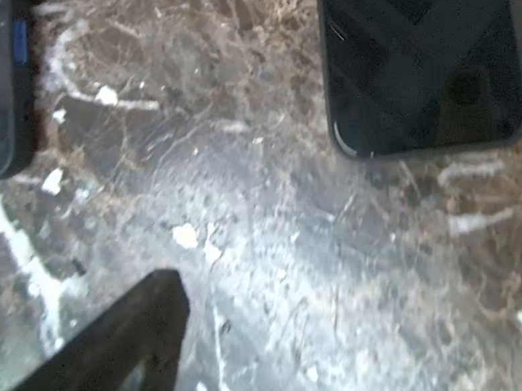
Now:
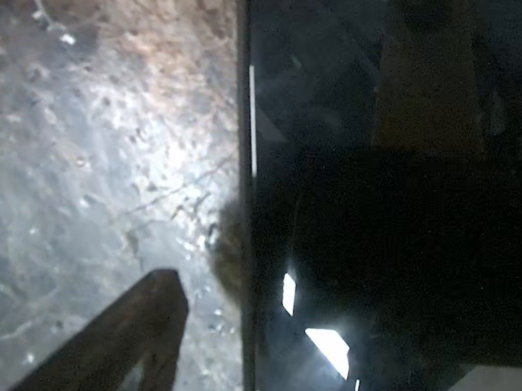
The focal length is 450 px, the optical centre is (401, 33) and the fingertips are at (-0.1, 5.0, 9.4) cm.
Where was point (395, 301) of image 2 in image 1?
[413, 56]
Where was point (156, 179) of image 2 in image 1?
[267, 26]
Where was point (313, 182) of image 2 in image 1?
out of view
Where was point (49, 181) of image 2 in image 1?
[205, 39]
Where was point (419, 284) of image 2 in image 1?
[425, 46]
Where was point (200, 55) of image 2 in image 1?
out of view
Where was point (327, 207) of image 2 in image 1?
[364, 9]
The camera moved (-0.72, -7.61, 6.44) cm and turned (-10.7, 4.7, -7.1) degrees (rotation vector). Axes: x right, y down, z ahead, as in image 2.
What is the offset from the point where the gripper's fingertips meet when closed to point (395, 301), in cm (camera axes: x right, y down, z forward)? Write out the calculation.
In image 1: (413, 56)
Lens distortion: small
Corrected for the turn = (413, 56) rotated by (10.7, -4.7, 7.1) degrees = (378, -29)
Parallax in y = -29 − 301 = -330 px
Pixels from centre = -29 − 33 = -62 px
Depth = (focal length × move down − pixels from centre × move ahead) ÷ parallax = (450 × (-7.61) − (-62) × 6.44) ÷ (-330) = (-3424.5 − (-399.28)) ÷ (-330) = -3025.22 ÷ (-330) = 9.2 cm
Right of the camera ≈ -0.1 cm
Down from the camera ≈ 5.1 cm
From the fingertips = (right, down, depth) − fingertips = (-0.1, 5.1, 9.2) − (-0.1, 5.0, 9.4) = (0.0, 0.1, -0.2) cm
If I closed now, would that point be between the fingertips? yes
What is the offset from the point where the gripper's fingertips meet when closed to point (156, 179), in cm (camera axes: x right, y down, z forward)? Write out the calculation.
In image 1: (267, 26)
Lens distortion: small
Corrected for the turn = (267, 26) rotated by (10.7, -4.7, 7.1) degrees = (229, -81)
Parallax in y = -81 − 179 = -260 px
Pixels from centre = -81 − 33 = -114 px
Depth = (focal length × move down − pixels from centre × move ahead) ÷ parallax = (450 × (-7.61) − (-114) × 6.44) ÷ (-260) = (-3424.5 − (-734.16)) ÷ (-260) = -2690.34 ÷ (-260) = 10.3 cm
Right of the camera ≈ -5.6 cm
Down from the camera ≈ 3.1 cm
From the fingertips = (right, down, depth) − fingertips = (-5.6, 3.1, 10.3) − (-0.1, 5.0, 9.4) = (-5.5, -1.9, 0.9) cm
If I closed now, would that point be between the fingertips? no
